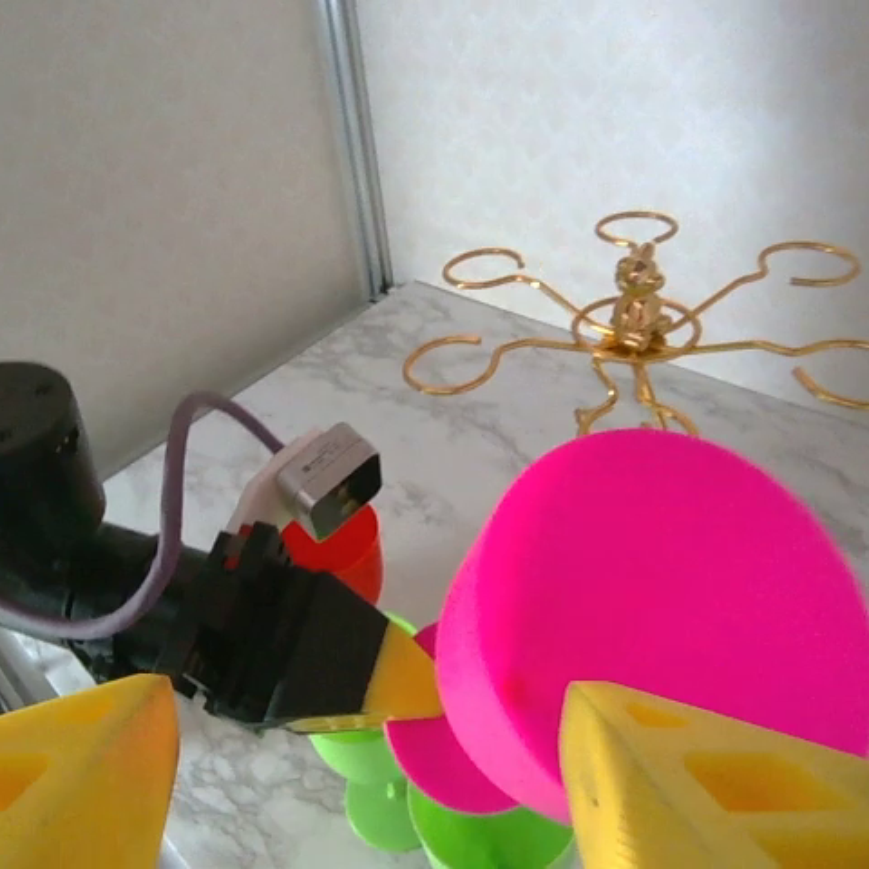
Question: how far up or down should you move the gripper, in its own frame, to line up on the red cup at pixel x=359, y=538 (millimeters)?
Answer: down by 202 mm

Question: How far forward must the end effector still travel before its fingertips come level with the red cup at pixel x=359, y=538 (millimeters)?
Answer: 362 mm

